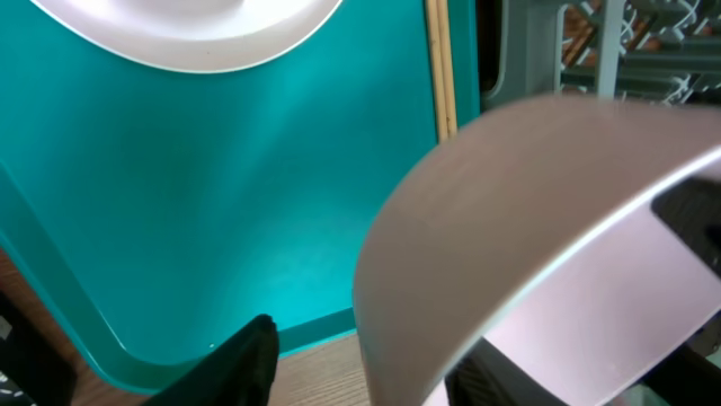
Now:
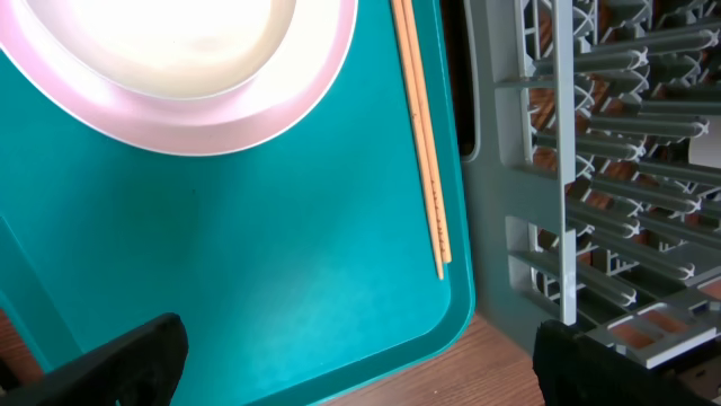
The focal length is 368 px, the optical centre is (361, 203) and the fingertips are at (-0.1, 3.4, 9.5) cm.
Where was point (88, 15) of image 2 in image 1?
out of view
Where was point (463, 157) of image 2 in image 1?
[483, 92]
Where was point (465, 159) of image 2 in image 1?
[485, 95]
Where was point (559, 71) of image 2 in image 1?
out of view
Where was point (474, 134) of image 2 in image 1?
[498, 66]
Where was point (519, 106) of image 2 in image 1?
[554, 27]
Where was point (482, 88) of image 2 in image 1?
[513, 8]
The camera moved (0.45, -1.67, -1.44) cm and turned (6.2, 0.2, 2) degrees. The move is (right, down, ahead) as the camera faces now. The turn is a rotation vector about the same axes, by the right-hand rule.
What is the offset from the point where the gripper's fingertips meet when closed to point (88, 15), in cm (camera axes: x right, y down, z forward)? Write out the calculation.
In image 1: out of view, so can't triangulate
Estimated depth ≈ 19.4 cm
Right of the camera ≈ -14.6 cm
Down from the camera ≈ -10.1 cm
From the fingertips = (right, down, depth) - fingertips = (-14.6, -10.1, 19.4) - (-0.1, 3.4, 9.5) = (-14.5, -13.5, 9.9) cm
If I closed now, would that point be between the fingertips? no
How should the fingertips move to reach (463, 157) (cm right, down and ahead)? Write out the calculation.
In image 1: (483, 92)
Lens distortion: small
Corrected for the turn = (483, 92) rotated by (-6.2, -0.2, -2) degrees = (475, 130)
Disparity in y = 130 - 157 = -27 px
Pixels from centre = 130 - 203 = -73 px
Depth = (focal length * move down - pixels from centre * move ahead) / disparity = (368 * (-1.67) - (-73) * (-1.44)) / (-27) = (-614.56 - 105.12) / (-27) = -719.68 / (-27) = 26.7 cm
Right of the camera = (x - centre x) * depth / focal length = (463 - 361) * 26.7 / 368 = 7.4 cm
Down from the camera = (y - centre y) * depth / focal length = (157 - 203) * 26.7 / 368 = -3.3 cm
From the fingertips = (right, down, depth) - fingertips = (7.4, -3.3, 26.7) - (-0.1, 3.4, 9.5) = (7.5, -6.7, 17.2) cm
If I closed now, would that point be between the fingertips? no
